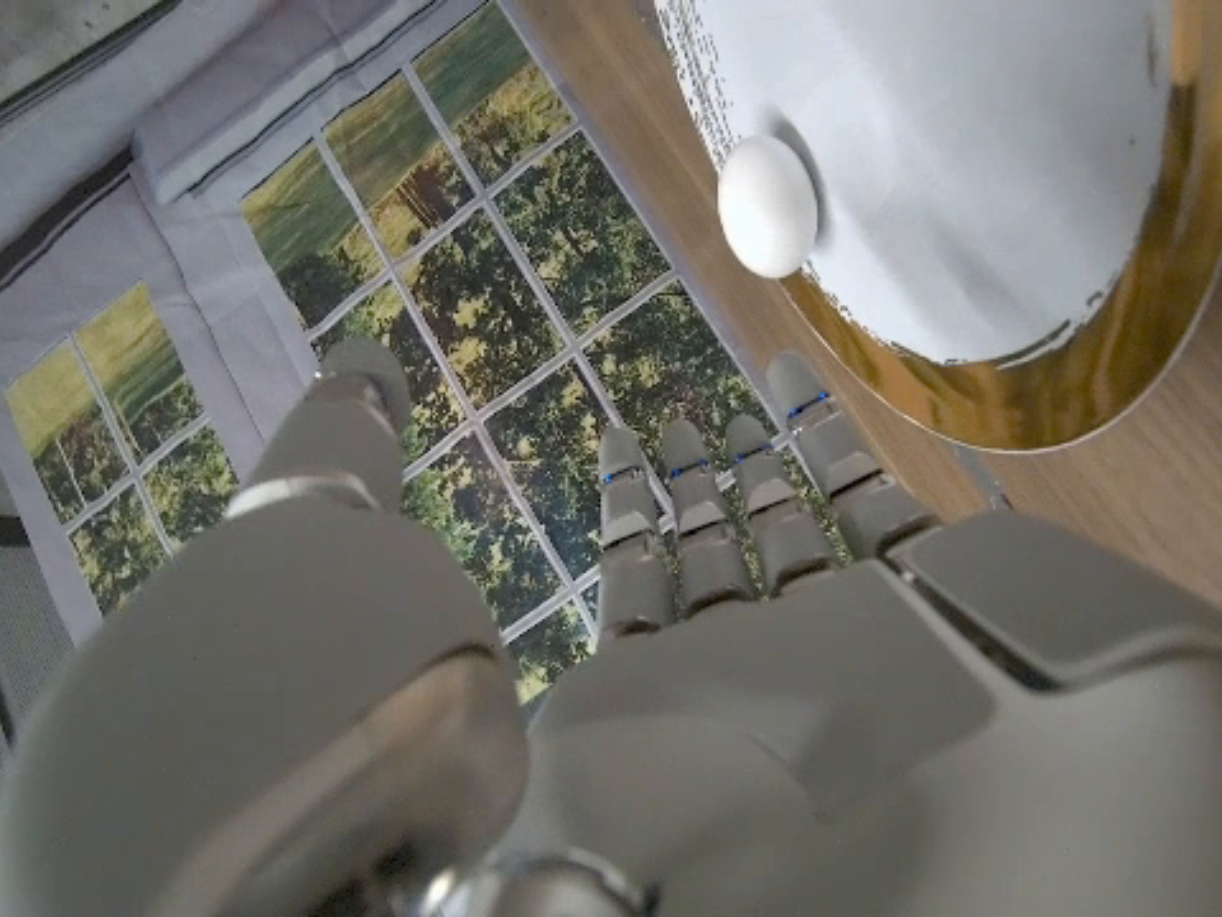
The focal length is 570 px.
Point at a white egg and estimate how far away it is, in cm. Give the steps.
Pixel: (765, 187)
Edges: (719, 206), (815, 206)
Span in pixels = 815 - 719 = 96 px
Real span ≈ 4.3 cm
Distance from the camera = focal length · real span / span in pixels = 570 · 4.3 / 96 = 25.5 cm
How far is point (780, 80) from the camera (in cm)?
23.7
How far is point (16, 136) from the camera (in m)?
0.760
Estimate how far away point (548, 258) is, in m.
0.622
